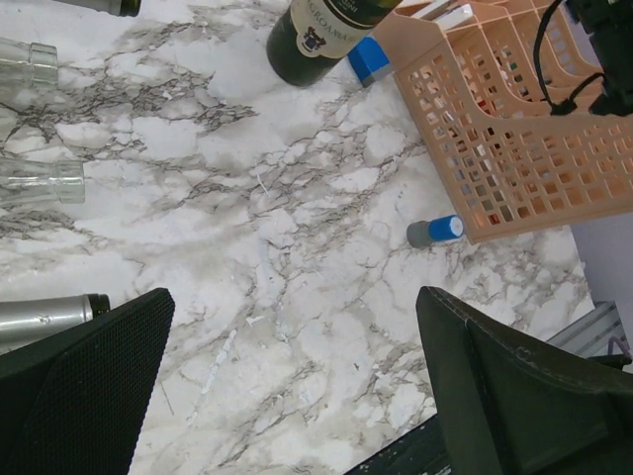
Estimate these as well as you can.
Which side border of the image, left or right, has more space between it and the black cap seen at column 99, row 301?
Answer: right
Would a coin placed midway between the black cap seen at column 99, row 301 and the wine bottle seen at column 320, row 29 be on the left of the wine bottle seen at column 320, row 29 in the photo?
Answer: yes
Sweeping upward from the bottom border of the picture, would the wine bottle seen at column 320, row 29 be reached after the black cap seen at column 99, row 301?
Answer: yes
